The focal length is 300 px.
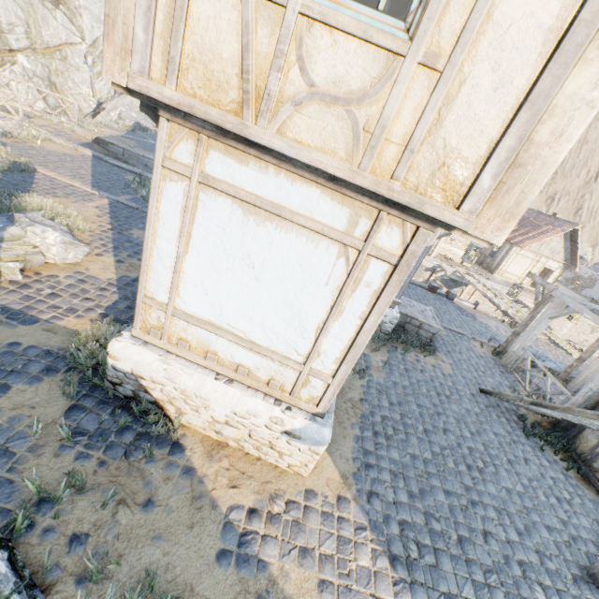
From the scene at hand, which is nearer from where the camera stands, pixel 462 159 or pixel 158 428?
pixel 462 159

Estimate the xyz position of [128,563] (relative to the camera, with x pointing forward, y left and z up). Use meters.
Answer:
(3.06, 1.74, -2.70)

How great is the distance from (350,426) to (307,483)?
1539 millimetres

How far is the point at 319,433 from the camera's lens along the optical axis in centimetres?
412

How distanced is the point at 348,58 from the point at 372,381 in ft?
20.5

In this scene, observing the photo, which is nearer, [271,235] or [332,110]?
[332,110]

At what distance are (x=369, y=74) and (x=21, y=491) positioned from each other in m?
5.34

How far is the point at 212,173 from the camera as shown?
3186 mm

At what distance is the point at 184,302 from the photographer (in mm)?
3945

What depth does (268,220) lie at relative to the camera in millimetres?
3281

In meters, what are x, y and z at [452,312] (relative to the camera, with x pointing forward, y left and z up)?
(13.63, -6.97, -0.58)

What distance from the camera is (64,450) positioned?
12.1 ft

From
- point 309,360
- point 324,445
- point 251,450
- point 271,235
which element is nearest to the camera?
point 271,235

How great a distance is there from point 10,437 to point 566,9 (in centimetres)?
665

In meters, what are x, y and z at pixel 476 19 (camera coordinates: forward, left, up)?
(2.15, -1.27, 2.01)

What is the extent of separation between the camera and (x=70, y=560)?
9.63ft

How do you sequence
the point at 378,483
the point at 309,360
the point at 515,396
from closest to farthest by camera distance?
the point at 309,360, the point at 378,483, the point at 515,396

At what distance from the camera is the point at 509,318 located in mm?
15562

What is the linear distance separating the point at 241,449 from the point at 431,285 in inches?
514

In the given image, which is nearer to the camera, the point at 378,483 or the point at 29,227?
the point at 378,483

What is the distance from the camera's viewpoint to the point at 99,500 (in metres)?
3.41

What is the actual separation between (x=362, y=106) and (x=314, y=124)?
0.43 m

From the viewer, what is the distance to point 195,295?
3.87 meters
